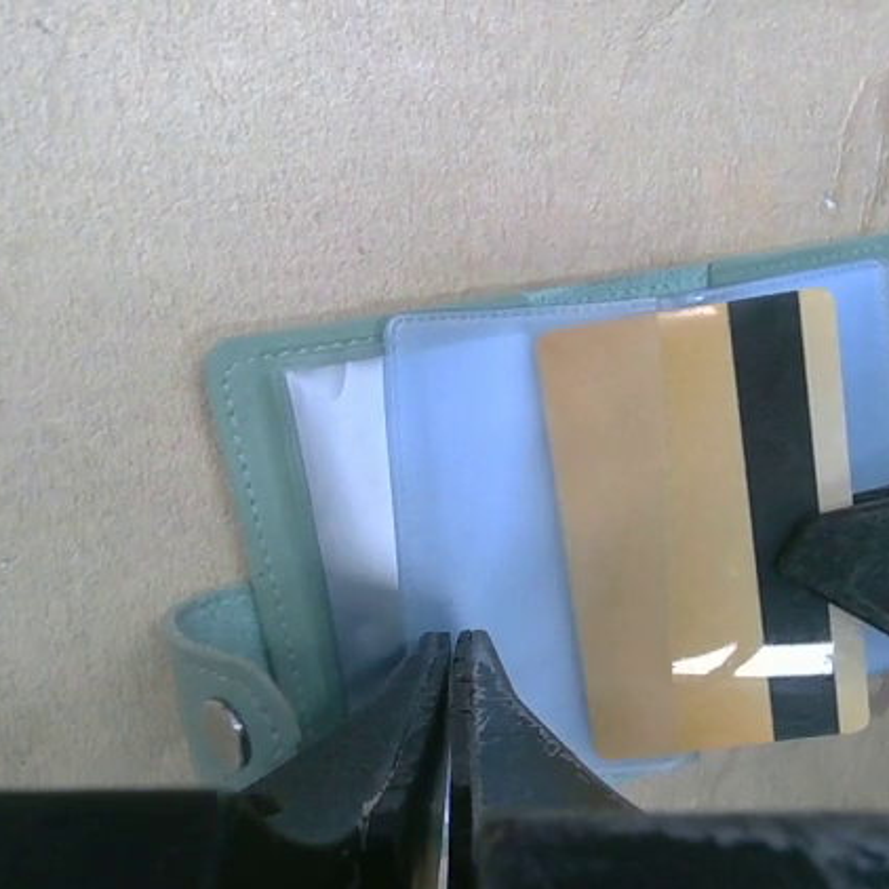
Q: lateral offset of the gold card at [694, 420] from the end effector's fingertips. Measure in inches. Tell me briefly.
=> Looks like 1.7in to the right.
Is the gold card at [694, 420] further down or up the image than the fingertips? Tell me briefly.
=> The gold card at [694, 420] is further up in the image.
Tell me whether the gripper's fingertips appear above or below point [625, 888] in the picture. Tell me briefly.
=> In the picture, the gripper's fingertips are above point [625, 888].
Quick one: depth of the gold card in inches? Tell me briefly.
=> It's roughly 5.8in from the lens.
